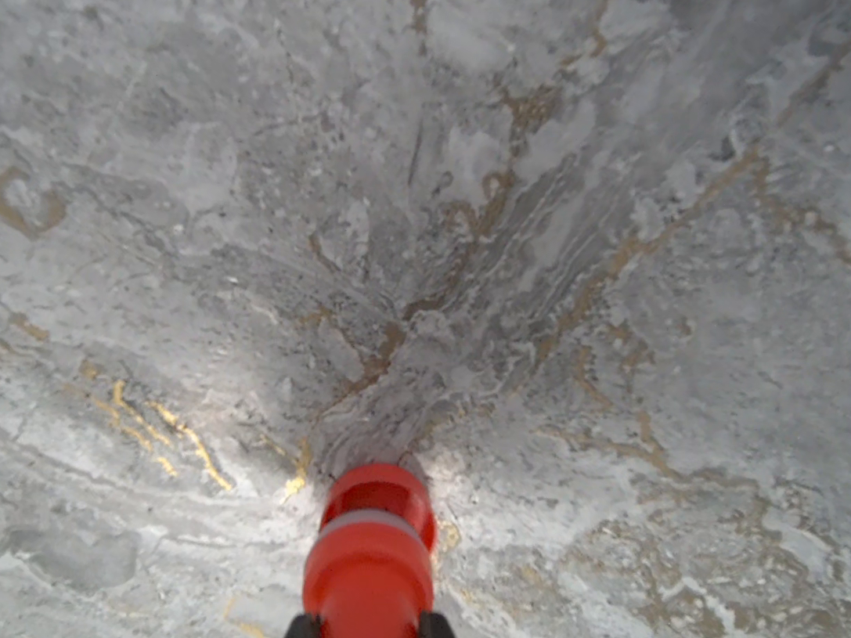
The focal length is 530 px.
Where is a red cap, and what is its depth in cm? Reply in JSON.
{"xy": [368, 576], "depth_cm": 9.4}
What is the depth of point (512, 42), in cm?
9.8
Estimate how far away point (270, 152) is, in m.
0.102
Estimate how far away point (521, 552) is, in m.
0.129
